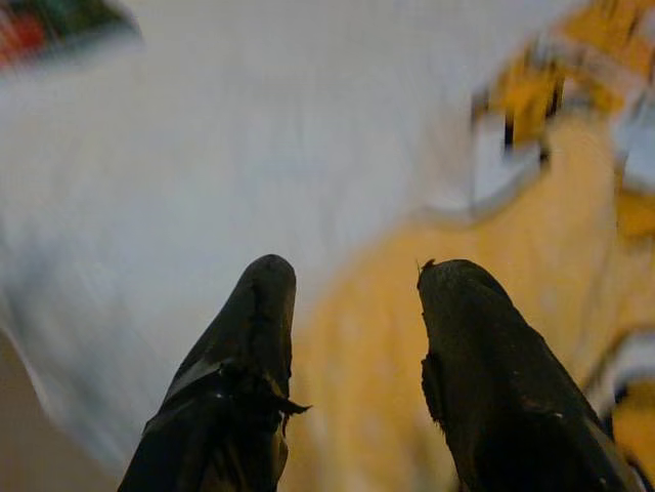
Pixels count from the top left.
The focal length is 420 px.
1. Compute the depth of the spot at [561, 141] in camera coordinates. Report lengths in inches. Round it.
approximately 10 in
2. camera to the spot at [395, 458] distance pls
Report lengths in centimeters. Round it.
approximately 16 cm
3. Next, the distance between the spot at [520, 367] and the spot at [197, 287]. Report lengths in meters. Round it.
approximately 0.24 m
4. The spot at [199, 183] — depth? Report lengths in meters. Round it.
approximately 0.33 m
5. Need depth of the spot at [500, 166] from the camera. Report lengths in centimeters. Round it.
approximately 26 cm
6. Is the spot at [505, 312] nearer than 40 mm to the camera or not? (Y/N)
N
